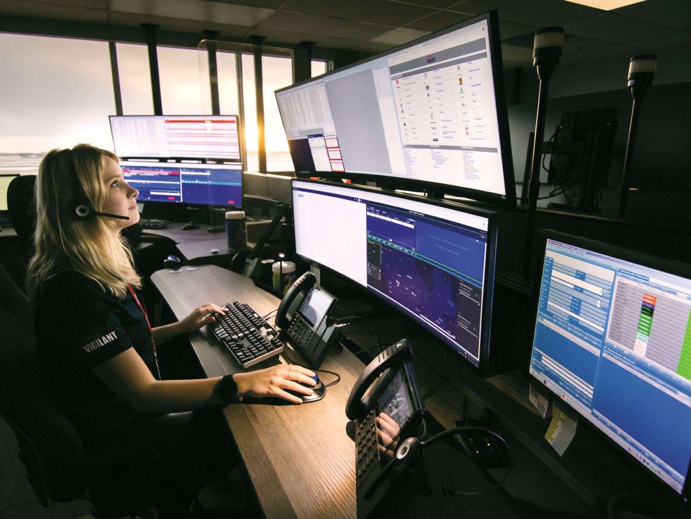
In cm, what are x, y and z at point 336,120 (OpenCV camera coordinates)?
(-3, -52, 153)

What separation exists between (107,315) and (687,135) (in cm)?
306

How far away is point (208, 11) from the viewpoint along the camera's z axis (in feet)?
13.2

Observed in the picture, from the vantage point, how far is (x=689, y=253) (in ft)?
2.80

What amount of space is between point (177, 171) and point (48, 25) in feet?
9.28

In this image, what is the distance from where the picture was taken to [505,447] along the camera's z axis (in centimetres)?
81

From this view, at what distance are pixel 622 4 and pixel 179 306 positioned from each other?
5.00 m

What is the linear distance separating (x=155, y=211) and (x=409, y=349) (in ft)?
10.3

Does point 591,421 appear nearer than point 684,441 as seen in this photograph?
No

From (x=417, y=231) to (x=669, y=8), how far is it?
192 inches

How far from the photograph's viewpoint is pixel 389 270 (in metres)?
1.20

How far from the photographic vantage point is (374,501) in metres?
0.65

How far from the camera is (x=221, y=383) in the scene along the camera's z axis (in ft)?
3.34

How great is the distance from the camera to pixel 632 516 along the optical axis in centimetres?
59

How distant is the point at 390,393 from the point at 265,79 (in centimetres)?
542

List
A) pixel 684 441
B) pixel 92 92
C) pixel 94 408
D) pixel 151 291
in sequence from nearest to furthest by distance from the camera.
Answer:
pixel 684 441
pixel 94 408
pixel 151 291
pixel 92 92

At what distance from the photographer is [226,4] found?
379 cm

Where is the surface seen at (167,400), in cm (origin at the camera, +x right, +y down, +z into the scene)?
(-45, 35, 102)

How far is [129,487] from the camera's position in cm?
107

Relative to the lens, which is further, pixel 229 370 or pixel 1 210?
pixel 1 210

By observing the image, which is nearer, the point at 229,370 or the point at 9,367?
the point at 9,367

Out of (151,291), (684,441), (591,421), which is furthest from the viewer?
(151,291)

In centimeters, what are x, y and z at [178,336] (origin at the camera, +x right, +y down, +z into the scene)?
(-62, 28, 150)
